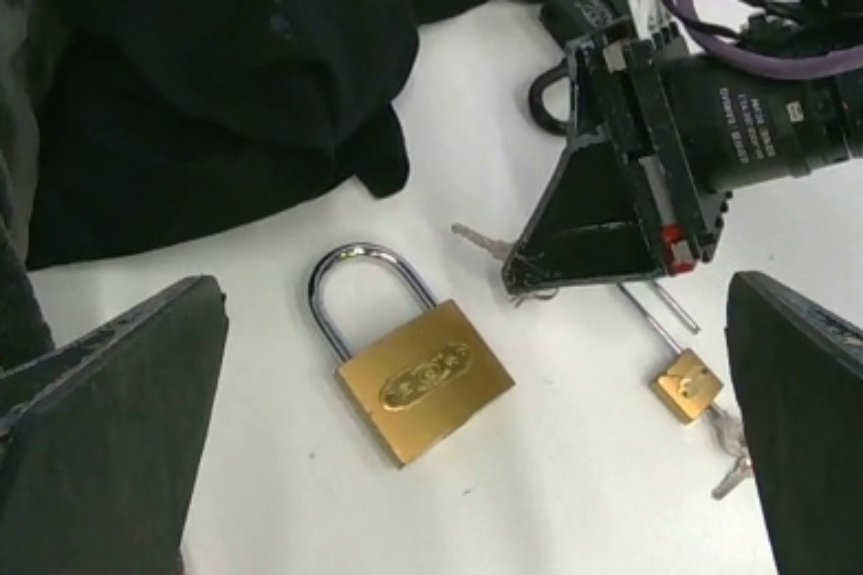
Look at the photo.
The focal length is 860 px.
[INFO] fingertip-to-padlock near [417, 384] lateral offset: left: 27 millimetres
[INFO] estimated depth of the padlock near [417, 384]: 372 millimetres
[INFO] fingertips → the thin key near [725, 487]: 312 millimetres
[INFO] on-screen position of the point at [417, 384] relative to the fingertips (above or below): below
